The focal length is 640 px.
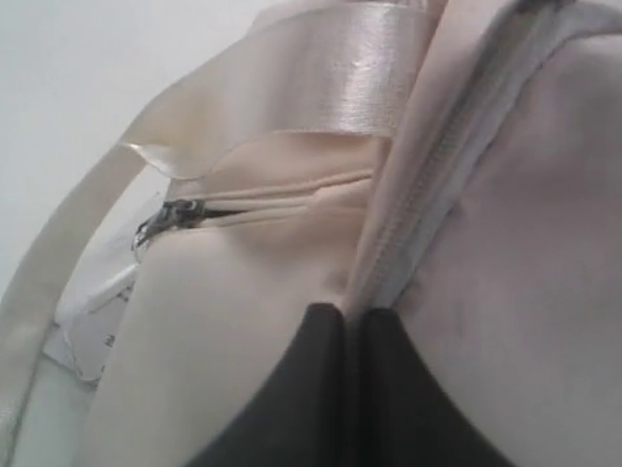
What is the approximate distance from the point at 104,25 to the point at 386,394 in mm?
258

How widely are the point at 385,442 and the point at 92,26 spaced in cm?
26.5

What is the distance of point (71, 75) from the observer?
0.28 meters

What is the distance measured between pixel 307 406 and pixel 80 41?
25.0 centimetres

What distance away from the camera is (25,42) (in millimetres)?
277

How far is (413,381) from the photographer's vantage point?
0.09 m

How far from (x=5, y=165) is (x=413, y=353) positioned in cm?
21.4

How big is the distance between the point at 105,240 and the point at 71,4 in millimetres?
110

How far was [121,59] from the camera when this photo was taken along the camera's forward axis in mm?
292

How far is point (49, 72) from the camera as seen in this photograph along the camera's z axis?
10.91 inches

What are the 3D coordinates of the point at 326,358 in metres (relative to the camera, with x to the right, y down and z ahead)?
(0.002, 0.018, 0.097)

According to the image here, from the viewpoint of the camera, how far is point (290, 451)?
75mm

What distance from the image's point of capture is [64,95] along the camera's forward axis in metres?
0.28

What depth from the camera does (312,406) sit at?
3.34 inches

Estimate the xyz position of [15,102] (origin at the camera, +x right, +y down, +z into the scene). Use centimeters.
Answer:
(-11.9, -5.3, 26.9)

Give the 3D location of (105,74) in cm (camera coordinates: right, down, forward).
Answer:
(-9.0, -7.0, 28.7)

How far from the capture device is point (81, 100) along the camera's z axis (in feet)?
0.92
